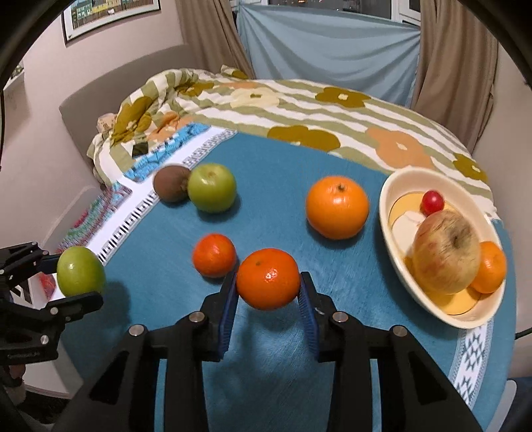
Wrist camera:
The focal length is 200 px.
Question: Which of the two, the large orange at (x=337, y=207) or the tangerine, is wider in reality?
Answer: the large orange

Question: The tangerine is the goal: which vertical direction on screen gets the teal cloth at (x=279, y=172) there?
Answer: down

Question: left or right: which way should the cream bowl at (x=403, y=239) move to be centred horizontally in the shot?
Answer: left

